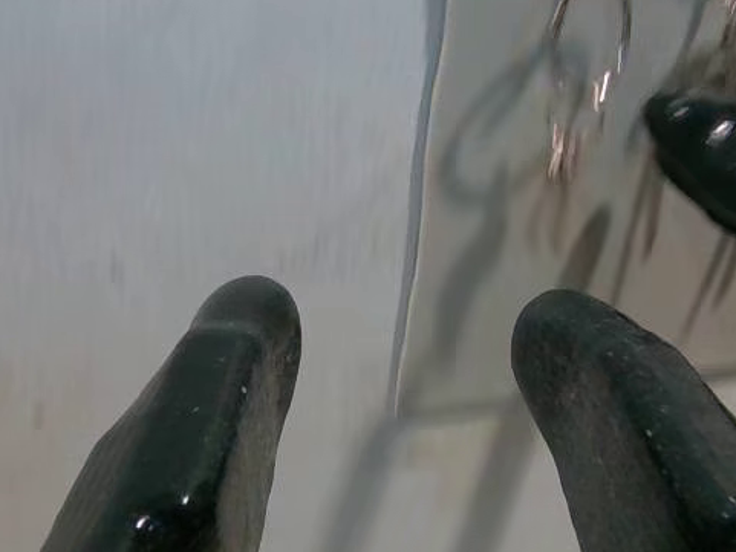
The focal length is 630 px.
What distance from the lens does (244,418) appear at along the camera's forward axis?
0.067m

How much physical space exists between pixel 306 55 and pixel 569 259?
0.119 metres

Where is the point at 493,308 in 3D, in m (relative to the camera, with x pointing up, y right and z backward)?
(-0.012, 0.045, -0.224)

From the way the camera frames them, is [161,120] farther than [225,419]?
Yes

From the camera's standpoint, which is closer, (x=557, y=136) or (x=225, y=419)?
(x=225, y=419)

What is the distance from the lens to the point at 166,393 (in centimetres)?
6.7

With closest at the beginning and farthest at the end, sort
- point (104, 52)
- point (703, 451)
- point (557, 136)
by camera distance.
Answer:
1. point (703, 451)
2. point (104, 52)
3. point (557, 136)

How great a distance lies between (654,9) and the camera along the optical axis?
0.639 ft

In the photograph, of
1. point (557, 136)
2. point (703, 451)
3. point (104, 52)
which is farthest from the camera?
point (557, 136)

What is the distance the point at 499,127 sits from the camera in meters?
0.197

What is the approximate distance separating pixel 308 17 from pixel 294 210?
5.5cm

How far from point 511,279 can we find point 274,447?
151 mm

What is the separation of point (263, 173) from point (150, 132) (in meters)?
0.033

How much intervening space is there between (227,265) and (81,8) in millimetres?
78

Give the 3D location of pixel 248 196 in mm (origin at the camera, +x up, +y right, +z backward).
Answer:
(23, -35, -181)

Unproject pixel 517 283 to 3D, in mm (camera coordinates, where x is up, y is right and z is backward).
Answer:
(-3, 54, -223)

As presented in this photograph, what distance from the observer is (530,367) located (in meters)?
0.101

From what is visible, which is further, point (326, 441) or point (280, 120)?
point (326, 441)

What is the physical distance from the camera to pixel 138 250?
0.176m

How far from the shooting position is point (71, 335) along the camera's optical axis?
0.178 m

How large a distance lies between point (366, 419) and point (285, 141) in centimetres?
10.5

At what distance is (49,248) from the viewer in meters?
0.168

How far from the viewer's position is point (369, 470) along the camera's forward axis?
236 mm
